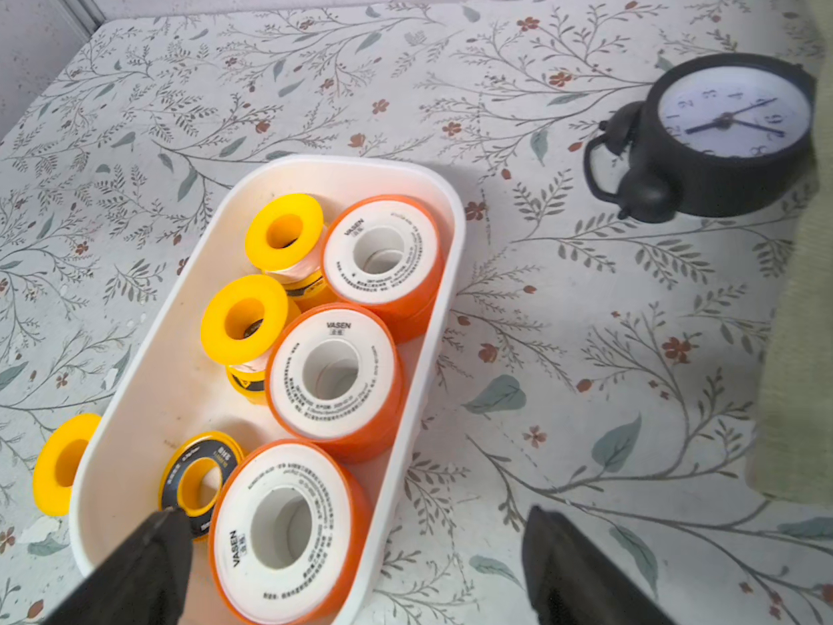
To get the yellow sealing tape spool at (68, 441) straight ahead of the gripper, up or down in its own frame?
down

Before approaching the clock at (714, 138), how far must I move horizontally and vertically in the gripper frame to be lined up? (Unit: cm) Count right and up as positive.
(20.7, 4.2)

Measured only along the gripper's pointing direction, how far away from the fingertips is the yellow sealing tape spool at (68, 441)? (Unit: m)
0.156

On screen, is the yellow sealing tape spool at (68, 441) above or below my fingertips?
Above

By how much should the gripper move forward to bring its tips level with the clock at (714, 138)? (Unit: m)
0.207

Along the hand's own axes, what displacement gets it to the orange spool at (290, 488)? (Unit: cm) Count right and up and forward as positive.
(-3.1, -8.9, 8.7)

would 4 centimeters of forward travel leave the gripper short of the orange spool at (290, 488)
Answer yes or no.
Yes

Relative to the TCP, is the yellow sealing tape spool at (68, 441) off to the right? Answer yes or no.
No

